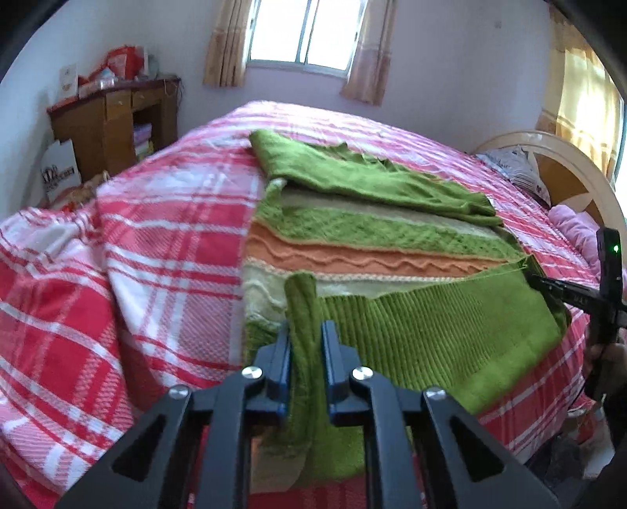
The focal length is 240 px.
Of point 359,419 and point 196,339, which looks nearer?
point 359,419

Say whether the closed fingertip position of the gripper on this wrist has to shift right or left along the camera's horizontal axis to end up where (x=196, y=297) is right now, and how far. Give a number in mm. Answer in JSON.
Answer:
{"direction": "left", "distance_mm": 67}

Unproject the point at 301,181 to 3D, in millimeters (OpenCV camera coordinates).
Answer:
(-4, -82, 220)

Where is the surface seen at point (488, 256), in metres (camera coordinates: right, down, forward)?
(0.221, -0.012, 0.230)

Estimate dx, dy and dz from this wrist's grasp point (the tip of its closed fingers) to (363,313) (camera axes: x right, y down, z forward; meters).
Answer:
(0.033, -0.008, 0.004)

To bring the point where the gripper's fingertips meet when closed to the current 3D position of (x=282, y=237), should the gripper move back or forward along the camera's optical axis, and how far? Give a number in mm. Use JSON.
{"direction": "forward", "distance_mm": 43}

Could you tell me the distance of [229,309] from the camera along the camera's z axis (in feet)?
0.451

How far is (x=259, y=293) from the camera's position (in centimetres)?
13.2

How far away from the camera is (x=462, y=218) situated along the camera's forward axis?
28.6 centimetres

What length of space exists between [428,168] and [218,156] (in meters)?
0.486

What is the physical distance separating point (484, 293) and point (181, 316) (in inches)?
9.44

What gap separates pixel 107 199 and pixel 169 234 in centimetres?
11.7

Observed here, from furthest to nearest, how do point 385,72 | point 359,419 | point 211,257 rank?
1. point 385,72
2. point 211,257
3. point 359,419

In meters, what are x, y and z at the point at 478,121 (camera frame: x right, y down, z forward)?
(1.815, -1.525, 1.693)

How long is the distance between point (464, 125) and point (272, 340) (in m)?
2.809

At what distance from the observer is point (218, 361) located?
11.7 cm

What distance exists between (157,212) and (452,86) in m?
2.725

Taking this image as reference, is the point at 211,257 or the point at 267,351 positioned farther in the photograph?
the point at 211,257

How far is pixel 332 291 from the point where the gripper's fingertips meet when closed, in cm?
3.3

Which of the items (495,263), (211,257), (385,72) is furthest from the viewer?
(385,72)

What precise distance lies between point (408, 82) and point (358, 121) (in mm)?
1422

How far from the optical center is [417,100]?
1.709 m

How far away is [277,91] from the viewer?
5.583 ft

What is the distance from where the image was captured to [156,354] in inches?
3.90

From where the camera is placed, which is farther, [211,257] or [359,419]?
[211,257]

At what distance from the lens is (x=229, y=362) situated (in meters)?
0.118

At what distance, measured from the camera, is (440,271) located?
19.0cm
